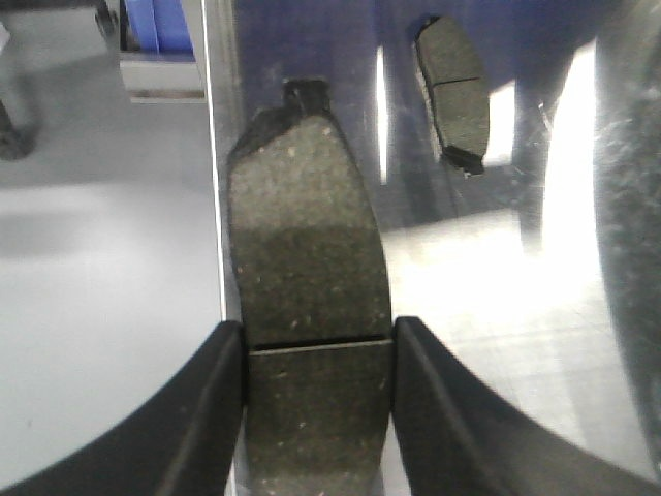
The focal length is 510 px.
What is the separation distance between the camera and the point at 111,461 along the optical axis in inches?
2.58

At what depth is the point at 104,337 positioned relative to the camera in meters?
1.05

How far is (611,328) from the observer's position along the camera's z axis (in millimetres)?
294

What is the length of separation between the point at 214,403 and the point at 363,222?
49mm

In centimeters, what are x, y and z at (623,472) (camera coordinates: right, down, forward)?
(3.8, 3.0, 6.4)

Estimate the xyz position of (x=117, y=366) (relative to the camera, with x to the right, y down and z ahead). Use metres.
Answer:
(-0.404, 0.278, 1.035)

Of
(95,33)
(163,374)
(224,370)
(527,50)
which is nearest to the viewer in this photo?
(224,370)

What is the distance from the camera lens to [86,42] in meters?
1.26

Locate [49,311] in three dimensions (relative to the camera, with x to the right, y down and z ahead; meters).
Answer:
(-0.550, 0.171, 1.053)

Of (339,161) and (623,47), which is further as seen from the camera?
(623,47)

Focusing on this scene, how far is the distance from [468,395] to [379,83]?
27.7 cm

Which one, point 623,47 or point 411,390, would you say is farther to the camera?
point 623,47

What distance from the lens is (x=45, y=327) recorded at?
104.4cm

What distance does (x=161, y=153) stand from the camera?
1.19 metres

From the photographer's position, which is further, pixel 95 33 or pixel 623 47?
pixel 95 33

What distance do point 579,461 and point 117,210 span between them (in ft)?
3.85

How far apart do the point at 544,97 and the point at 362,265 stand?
0.919ft

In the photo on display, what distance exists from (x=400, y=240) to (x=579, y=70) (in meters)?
0.17

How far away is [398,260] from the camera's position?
29.7 cm

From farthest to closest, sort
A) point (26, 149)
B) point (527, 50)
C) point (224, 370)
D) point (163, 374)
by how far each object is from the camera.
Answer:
point (26, 149)
point (163, 374)
point (527, 50)
point (224, 370)

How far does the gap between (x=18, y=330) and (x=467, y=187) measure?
3.369ft

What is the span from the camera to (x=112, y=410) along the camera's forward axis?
101.0 cm

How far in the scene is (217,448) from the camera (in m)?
0.09
